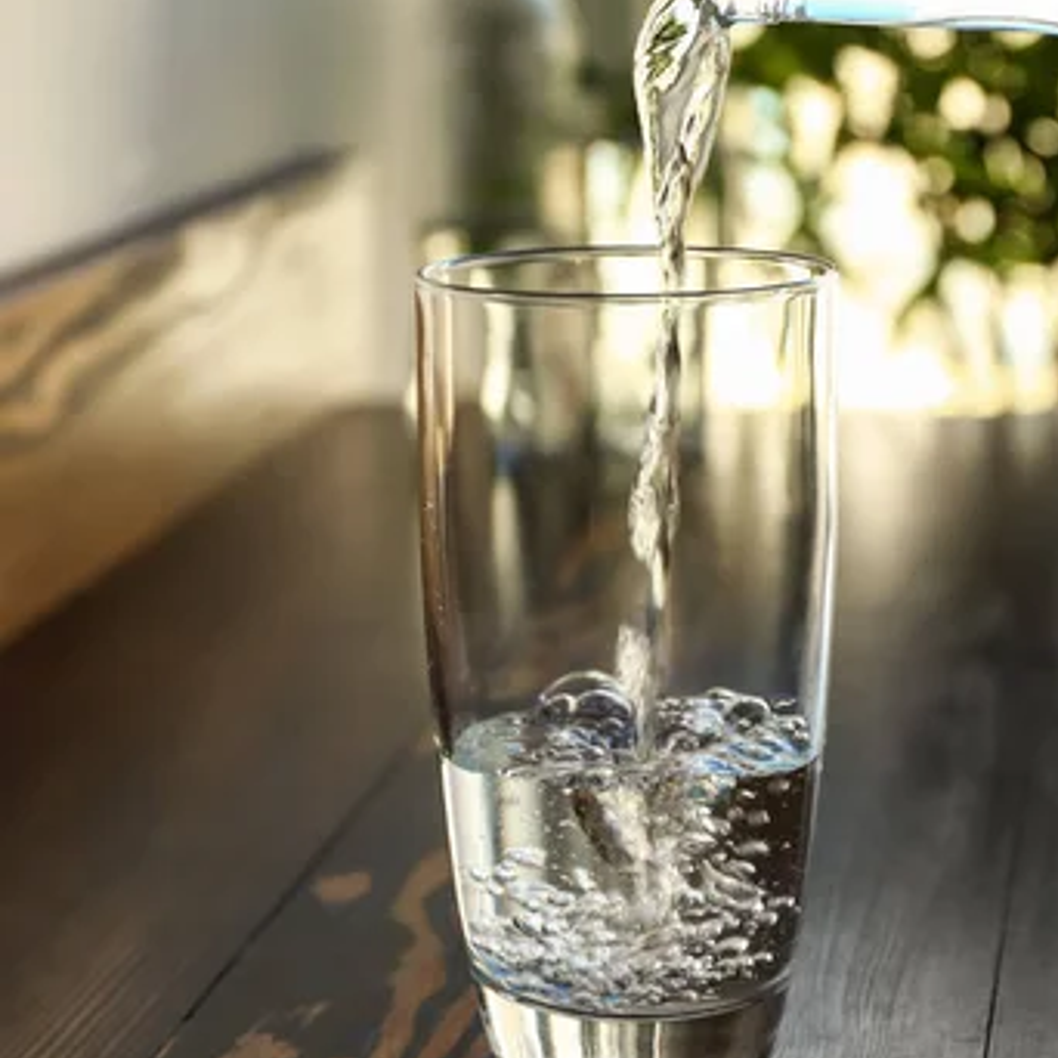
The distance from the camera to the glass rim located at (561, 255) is 797 mm.
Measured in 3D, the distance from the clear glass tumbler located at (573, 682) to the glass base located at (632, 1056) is 65 mm.
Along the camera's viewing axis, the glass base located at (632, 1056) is 750 mm out.
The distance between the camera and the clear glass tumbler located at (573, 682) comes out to 771 mm.
